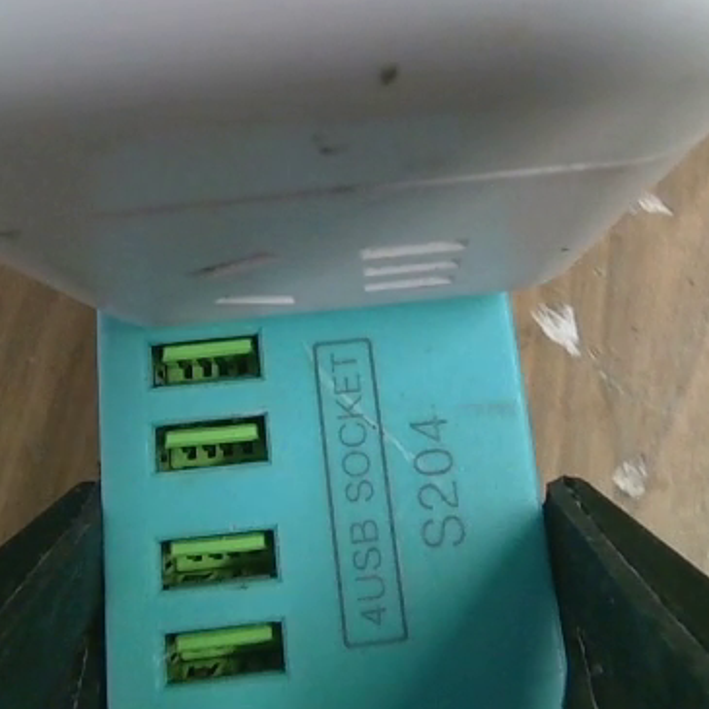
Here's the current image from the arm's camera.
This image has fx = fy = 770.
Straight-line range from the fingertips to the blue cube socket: 9 mm.
